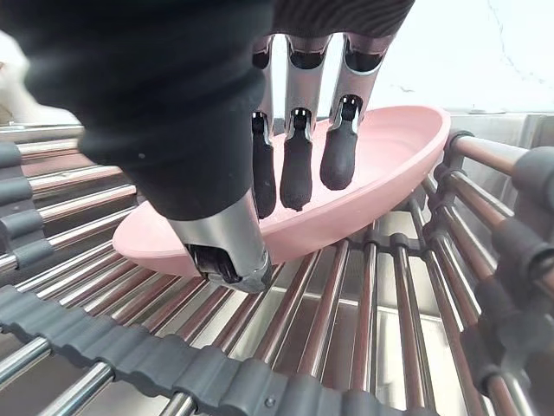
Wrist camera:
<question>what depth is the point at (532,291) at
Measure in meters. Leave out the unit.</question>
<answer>0.079</answer>
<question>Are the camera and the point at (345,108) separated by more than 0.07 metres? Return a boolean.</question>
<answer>True</answer>
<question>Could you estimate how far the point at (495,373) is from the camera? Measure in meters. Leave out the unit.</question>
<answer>0.085</answer>
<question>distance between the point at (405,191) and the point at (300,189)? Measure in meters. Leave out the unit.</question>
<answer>0.052</answer>
